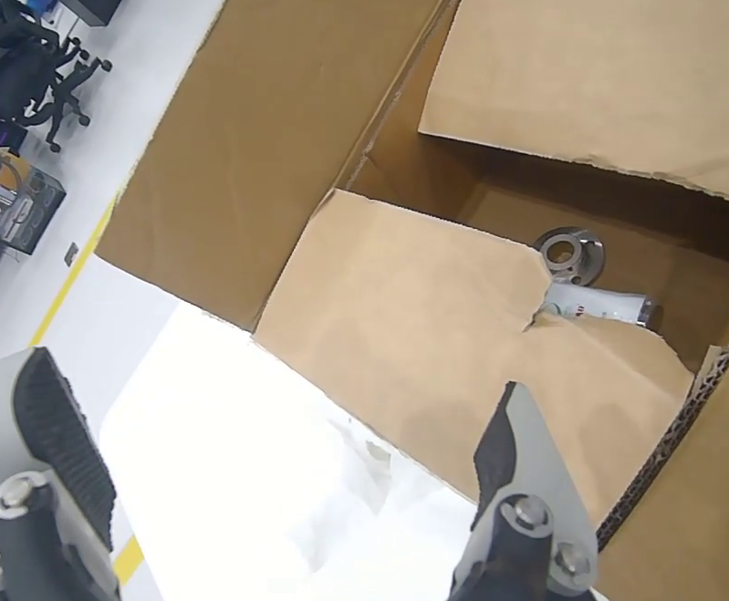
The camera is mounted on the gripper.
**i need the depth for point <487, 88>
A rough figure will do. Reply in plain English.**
Estimated at 13 in.

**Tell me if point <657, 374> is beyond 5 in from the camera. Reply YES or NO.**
YES.

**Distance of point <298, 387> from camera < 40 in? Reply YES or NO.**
YES.

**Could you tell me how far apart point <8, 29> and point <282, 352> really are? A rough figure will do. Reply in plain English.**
Approximately 129 in.

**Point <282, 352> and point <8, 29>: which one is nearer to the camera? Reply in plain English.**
Going with point <282, 352>.

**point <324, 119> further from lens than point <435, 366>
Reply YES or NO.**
YES.

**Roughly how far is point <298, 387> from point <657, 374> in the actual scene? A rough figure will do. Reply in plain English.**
Close to 13 in.

